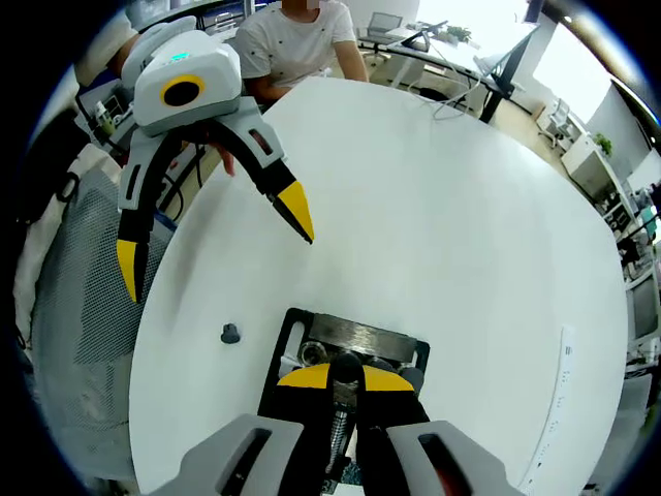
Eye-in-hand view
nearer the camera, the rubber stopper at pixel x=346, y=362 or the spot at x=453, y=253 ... The rubber stopper at pixel x=346, y=362.
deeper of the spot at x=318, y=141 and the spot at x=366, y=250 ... The spot at x=318, y=141.
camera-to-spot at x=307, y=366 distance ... 14cm.
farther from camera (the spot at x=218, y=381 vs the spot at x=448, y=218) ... The spot at x=448, y=218.
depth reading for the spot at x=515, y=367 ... 18cm.
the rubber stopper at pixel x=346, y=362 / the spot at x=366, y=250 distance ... 13cm.
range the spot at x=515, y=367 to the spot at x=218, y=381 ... 34cm.
